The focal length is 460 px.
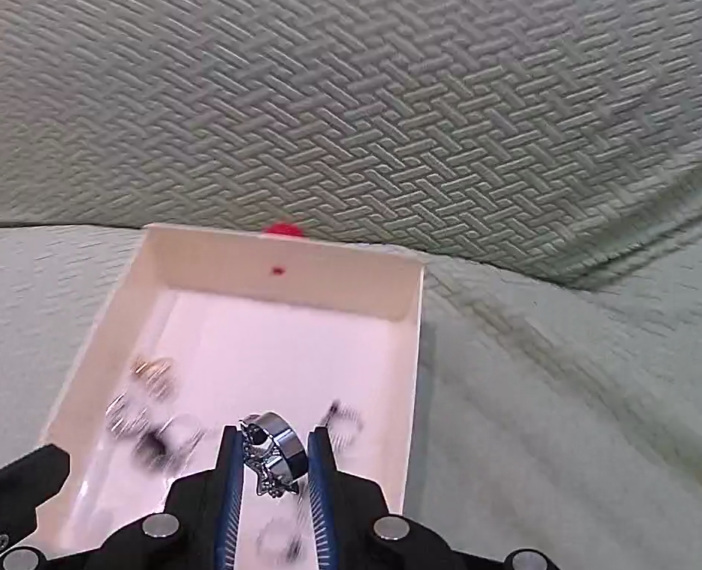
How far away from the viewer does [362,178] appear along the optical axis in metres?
0.299

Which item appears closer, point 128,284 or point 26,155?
point 128,284

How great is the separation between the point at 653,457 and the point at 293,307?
22.8 centimetres

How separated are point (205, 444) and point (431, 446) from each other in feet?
0.379

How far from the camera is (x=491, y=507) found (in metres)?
0.197

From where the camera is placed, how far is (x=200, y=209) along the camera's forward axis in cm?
32.2

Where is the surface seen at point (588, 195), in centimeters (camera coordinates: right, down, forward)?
(16.7, -6.4, 28.6)

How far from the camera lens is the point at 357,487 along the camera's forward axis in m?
0.093

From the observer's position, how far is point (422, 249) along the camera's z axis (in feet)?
1.069

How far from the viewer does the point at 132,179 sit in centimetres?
31.2

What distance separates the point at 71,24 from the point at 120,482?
0.301m

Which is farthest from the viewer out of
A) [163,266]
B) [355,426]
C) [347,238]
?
[347,238]

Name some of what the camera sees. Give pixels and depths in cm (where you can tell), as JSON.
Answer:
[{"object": "chain", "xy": [274, 448]}, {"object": "cream open box", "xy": [413, 362], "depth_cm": 21.7}]

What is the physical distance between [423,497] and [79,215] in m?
0.333

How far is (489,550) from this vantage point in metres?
0.183

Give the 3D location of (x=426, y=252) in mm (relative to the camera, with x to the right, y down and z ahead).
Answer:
(52, -22, 315)

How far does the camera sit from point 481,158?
282 mm

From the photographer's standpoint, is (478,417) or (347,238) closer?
(478,417)
